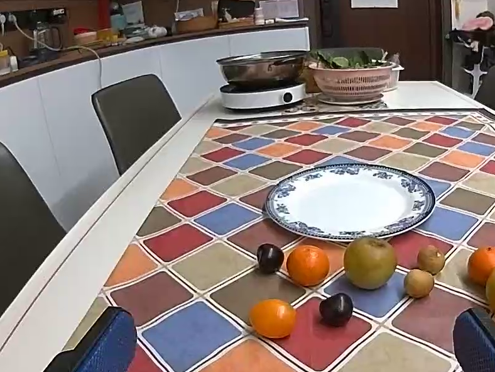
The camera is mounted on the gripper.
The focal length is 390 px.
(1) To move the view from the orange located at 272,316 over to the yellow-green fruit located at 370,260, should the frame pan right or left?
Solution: right
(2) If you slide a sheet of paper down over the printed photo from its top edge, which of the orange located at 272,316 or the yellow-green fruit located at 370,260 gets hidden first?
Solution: the yellow-green fruit
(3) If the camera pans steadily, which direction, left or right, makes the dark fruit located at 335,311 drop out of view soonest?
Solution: left
